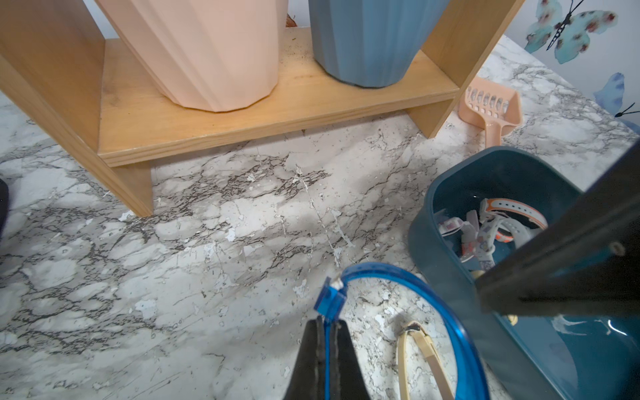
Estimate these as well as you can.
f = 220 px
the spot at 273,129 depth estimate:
8 in
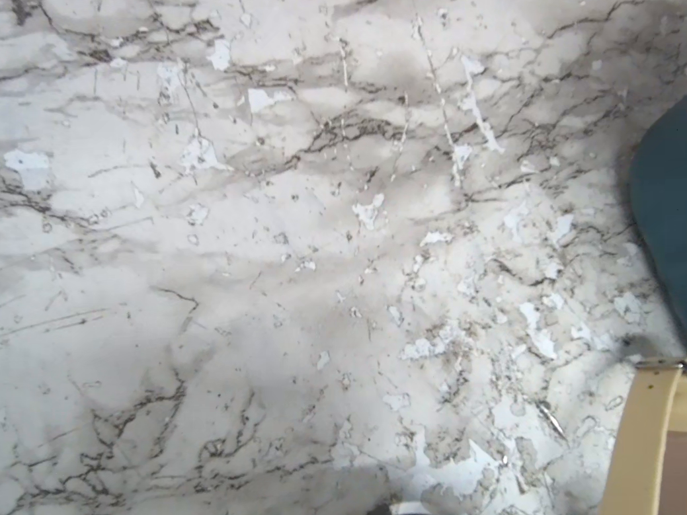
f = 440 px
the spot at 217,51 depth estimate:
7 in
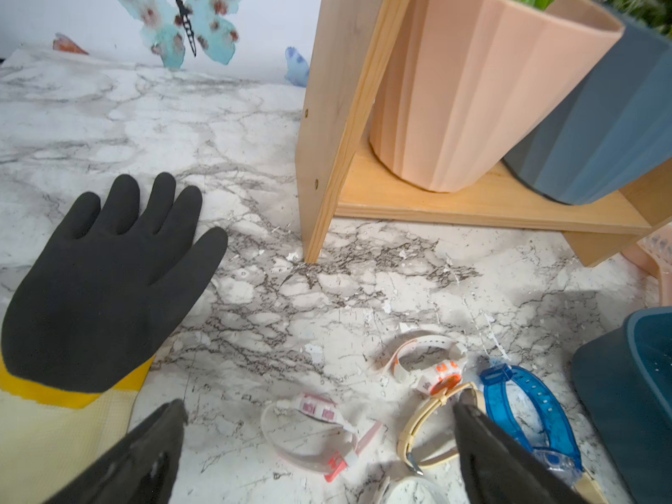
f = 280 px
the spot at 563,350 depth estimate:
12 in
